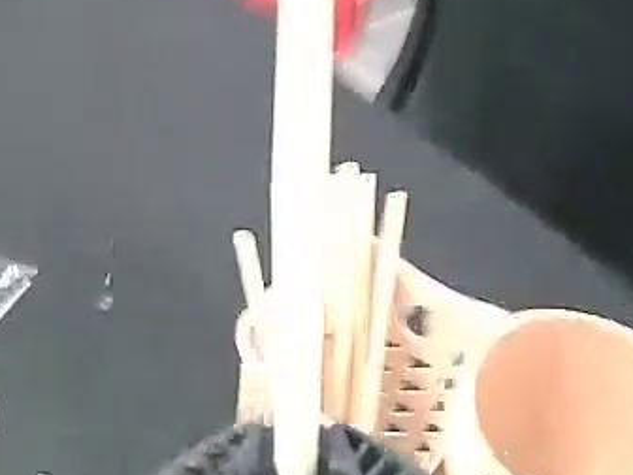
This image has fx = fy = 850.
(1) distance from the point at 234,266 to the point at 76,278?
A. 12.2 centimetres B. 8.4 centimetres
Solution: B.
(2) I need the depth offset of the point at 23,49 relative to the point at 57,270, please.
A. 11.3 centimetres B. 6.8 centimetres
Solution: A.
(3) Distance of the point at 49,406 from the lens?
A. 26.7 centimetres B. 40.9 centimetres
Solution: B.
(4) which one closer to camera, the point at 14,240 or the point at 29,63?
A. the point at 29,63 B. the point at 14,240
Solution: B.
(5) From the camera's point of view, is the point at 234,266 more than 90 centimetres away?
A. Yes B. No
Solution: B.
(6) Please determine how far apart the point at 29,63 and the point at 23,49 are.
A. 1.4 centimetres B. 2.9 centimetres
Solution: A.
(7) how far between the point at 49,406 and the point at 57,270
A. 8.3 centimetres B. 33.6 centimetres C. 16.7 centimetres
Solution: A.
(8) How far from the camera would you say the point at 76,278 is?
A. 22.0 centimetres B. 45.9 centimetres C. 31.8 centimetres D. 66.3 centimetres
Solution: B.
